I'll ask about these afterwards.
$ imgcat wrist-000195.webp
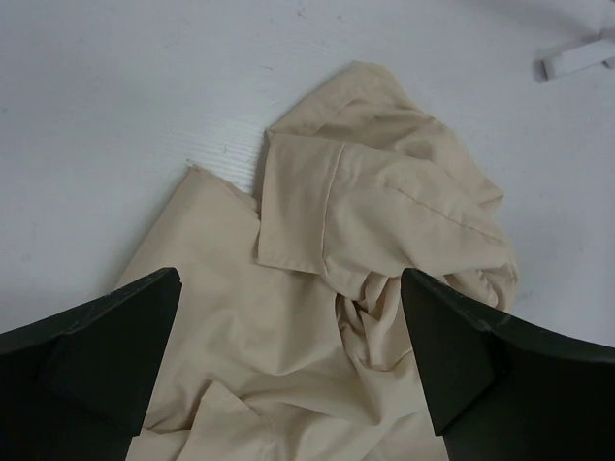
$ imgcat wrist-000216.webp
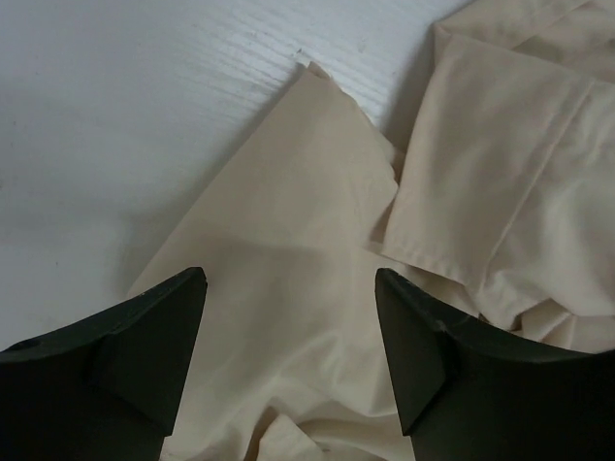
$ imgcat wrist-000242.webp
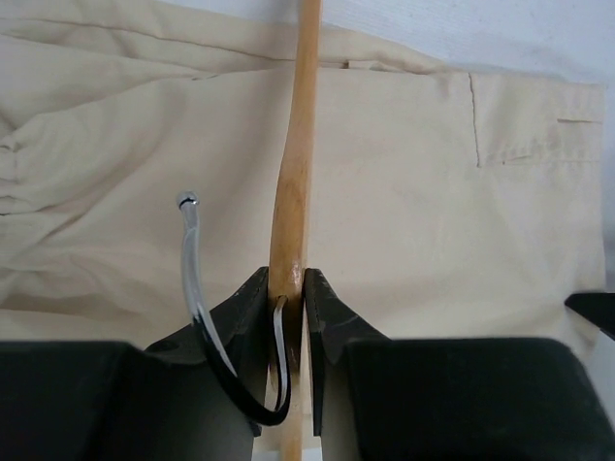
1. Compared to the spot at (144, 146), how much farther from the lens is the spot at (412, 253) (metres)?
0.045
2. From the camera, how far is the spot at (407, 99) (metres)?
0.265
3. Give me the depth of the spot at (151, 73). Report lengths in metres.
0.238
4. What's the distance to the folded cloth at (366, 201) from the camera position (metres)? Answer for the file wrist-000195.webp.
0.306
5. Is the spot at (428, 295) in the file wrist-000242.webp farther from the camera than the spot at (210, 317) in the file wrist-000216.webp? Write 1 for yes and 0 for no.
1
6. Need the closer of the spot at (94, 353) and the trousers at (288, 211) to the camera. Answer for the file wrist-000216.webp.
spot at (94, 353)
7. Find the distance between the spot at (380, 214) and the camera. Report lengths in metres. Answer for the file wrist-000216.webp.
0.198
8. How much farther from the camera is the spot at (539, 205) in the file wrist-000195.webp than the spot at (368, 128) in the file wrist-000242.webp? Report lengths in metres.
0.260
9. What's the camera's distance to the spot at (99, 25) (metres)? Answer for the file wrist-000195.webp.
0.290
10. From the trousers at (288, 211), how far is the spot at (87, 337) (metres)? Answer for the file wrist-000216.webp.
0.104
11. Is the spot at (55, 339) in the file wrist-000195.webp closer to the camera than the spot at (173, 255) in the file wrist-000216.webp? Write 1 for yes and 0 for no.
1
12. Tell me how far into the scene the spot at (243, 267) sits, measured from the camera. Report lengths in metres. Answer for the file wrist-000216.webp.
0.171
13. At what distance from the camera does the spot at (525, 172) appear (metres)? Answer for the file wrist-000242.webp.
0.289
